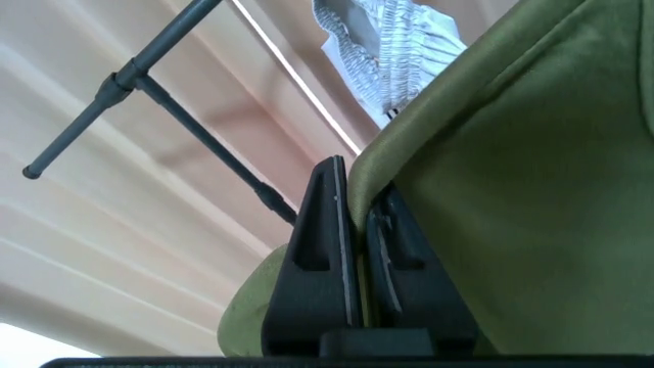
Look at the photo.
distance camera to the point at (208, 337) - 137.3 centimeters
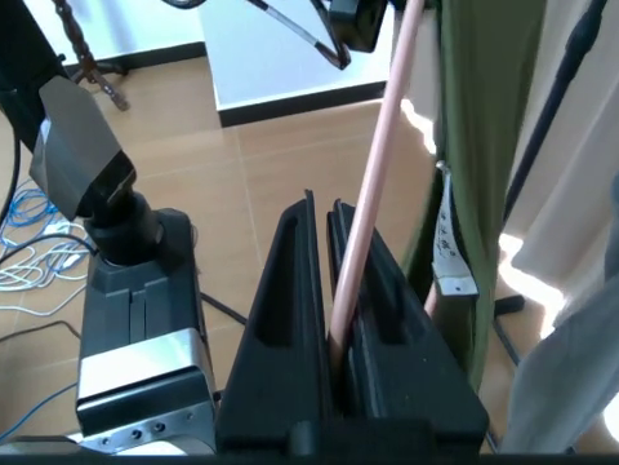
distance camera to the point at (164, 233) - 57.9 centimeters
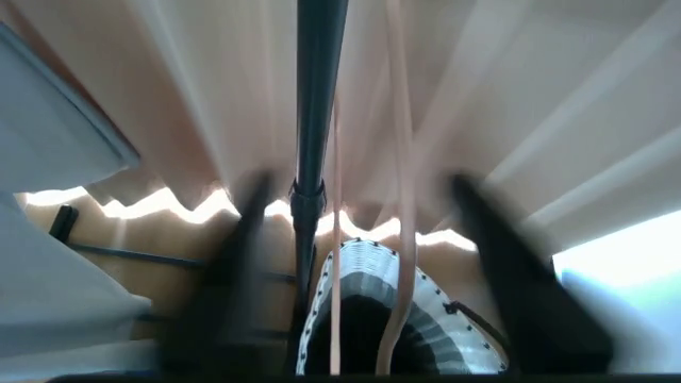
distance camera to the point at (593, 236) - 90.8 centimeters
